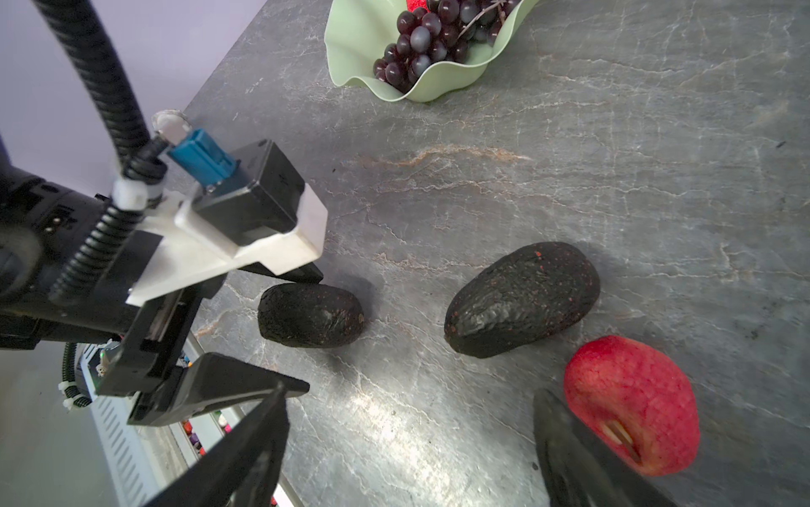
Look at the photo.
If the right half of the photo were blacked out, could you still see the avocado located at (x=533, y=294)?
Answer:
no
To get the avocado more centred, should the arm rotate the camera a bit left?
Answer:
no
